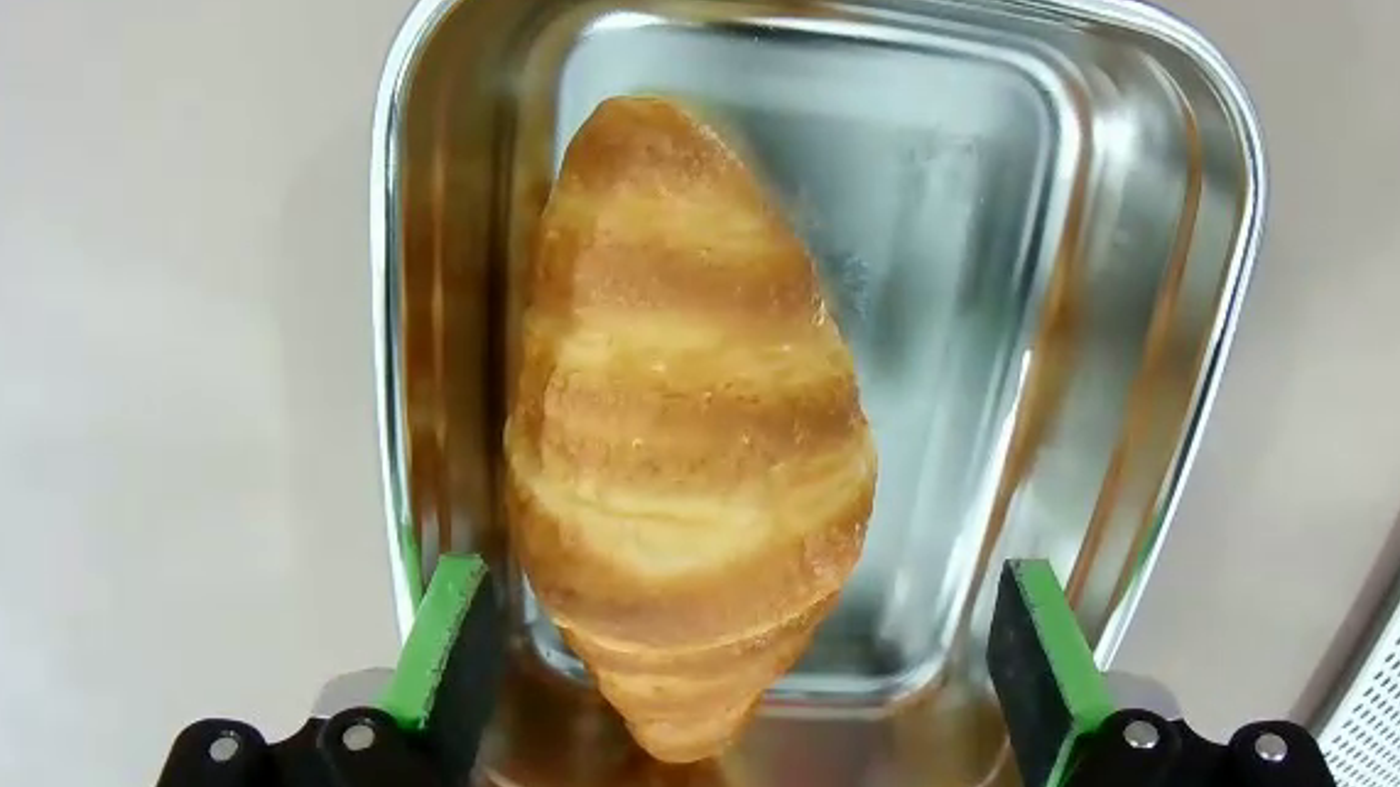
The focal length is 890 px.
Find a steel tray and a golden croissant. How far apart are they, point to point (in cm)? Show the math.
Steel tray: pixel (1173, 297), depth: about 13.4 cm
Golden croissant: pixel (685, 457), depth: about 13.9 cm
Offset in the image plane: about 8.3 cm
Depth offset = 13.9 - 13.4 = 0.5 cm
Distance = sqrt(offset in the image plane^2 + depth offset^2) = sqrt(8.3^2 + 0.5^2) = 8.3 cm
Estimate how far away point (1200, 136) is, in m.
0.122
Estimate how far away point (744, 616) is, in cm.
15.0
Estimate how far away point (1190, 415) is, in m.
0.129
